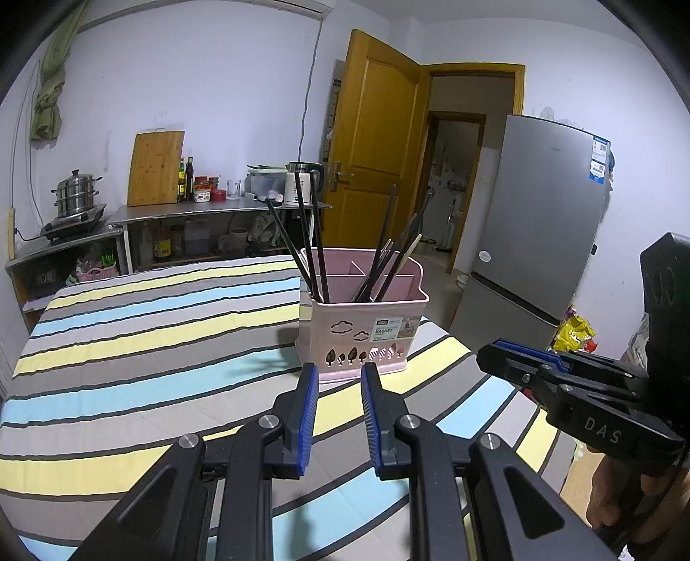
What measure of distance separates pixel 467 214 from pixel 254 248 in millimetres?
2355

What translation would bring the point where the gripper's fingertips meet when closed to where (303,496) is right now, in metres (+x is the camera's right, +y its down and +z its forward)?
(-0.033, 0.135, 0.053)

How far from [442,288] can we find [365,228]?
116.8 centimetres

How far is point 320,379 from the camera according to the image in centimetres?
31.3

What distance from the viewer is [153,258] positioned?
48.10 inches

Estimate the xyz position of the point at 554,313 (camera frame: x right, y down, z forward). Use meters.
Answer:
(0.841, 0.049, 0.798)

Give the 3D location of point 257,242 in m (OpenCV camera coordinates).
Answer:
(-0.519, -0.362, 1.553)

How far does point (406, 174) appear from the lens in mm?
1813

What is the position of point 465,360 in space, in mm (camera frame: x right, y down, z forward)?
(197, 94, 381)

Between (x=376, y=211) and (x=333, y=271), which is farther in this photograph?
(x=376, y=211)

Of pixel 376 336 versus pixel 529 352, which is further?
pixel 376 336

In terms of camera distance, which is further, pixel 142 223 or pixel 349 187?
pixel 349 187

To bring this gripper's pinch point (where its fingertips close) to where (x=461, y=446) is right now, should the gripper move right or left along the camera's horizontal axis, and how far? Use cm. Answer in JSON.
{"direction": "right", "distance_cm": 3.7}

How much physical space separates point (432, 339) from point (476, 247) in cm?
271.1

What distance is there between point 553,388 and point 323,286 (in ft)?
0.770

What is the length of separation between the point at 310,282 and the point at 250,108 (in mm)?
1635

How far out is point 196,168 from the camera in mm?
1260

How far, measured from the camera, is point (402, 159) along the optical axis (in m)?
1.715

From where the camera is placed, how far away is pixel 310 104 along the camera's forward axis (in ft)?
4.771

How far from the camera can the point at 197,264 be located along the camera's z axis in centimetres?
56.1

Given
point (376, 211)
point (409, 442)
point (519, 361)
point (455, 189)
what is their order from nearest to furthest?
point (409, 442) → point (519, 361) → point (376, 211) → point (455, 189)

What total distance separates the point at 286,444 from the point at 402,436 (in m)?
0.035

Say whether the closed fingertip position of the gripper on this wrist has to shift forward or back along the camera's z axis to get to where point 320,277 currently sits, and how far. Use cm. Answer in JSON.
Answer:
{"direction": "forward", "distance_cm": 14.9}

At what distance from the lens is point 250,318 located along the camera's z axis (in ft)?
1.343

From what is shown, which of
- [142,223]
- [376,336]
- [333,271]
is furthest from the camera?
[142,223]

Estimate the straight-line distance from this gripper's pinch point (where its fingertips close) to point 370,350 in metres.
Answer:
0.196

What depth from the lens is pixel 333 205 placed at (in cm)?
156.4
